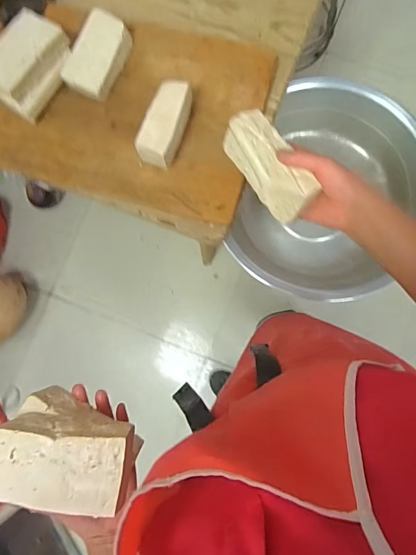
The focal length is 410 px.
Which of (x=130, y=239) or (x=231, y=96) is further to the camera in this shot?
(x=130, y=239)

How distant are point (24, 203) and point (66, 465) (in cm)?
123.3

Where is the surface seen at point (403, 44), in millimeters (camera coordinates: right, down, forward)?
(777, -922, 1527)

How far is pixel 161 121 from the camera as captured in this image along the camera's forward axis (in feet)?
2.11

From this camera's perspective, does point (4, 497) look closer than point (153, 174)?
Yes

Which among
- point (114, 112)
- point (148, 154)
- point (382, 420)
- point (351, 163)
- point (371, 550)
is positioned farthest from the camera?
point (351, 163)

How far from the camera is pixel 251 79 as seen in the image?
701 millimetres

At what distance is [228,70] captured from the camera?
27.82 inches

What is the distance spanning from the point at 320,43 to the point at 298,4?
30.58 inches

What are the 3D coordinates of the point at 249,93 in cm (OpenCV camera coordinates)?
(7.5, -32.4, 70.1)

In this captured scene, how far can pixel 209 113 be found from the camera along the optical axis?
2.318 feet

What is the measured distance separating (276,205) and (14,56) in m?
0.53

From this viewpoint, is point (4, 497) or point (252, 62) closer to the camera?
point (4, 497)

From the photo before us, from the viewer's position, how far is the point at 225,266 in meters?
1.39

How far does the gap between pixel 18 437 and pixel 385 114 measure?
0.91 meters

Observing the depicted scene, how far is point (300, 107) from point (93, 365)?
1044 mm

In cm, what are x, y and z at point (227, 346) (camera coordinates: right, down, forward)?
(7.0, 23.4, 139.9)

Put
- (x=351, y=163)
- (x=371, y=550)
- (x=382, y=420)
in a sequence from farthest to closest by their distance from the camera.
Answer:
(x=351, y=163)
(x=382, y=420)
(x=371, y=550)

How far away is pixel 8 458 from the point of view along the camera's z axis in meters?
0.42

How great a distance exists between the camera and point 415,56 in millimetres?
1531

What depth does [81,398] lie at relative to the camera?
48.7 cm

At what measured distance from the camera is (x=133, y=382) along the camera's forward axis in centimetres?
141.0

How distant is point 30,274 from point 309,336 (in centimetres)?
120.5
